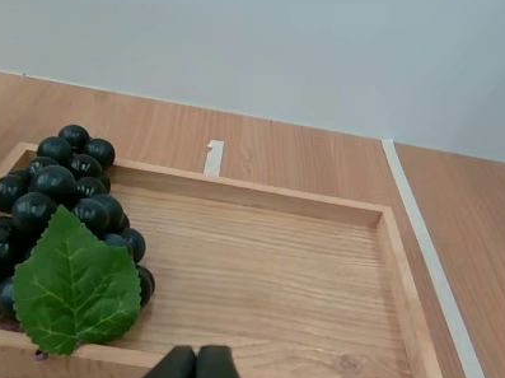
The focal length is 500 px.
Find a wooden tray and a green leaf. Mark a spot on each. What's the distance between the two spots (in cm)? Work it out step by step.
Wooden tray: pixel (265, 261), depth ≈ 30.8 cm
Green leaf: pixel (75, 290), depth ≈ 21.3 cm
Difference in the image plane ≈ 8.4 cm
Depth difference = 30.8 − 21.3 = 9.5 cm
Straight-line distance = √(difference in the image plane² + depth difference²) = √(8.4² + 9.5²) = 12.7 cm
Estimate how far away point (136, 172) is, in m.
0.33
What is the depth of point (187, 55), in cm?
44.4
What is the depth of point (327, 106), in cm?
47.2
